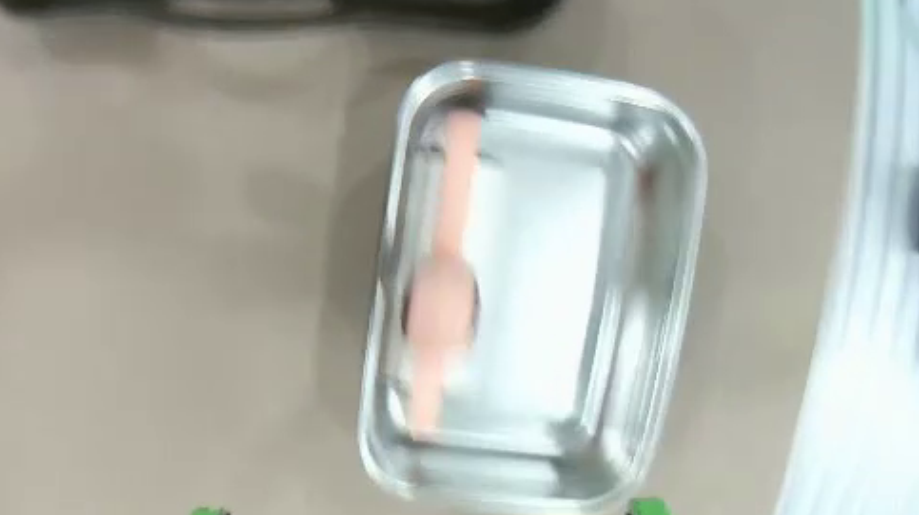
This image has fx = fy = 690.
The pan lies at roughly 328 mm from the camera.
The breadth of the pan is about 132 mm.
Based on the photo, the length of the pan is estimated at 187 mm.
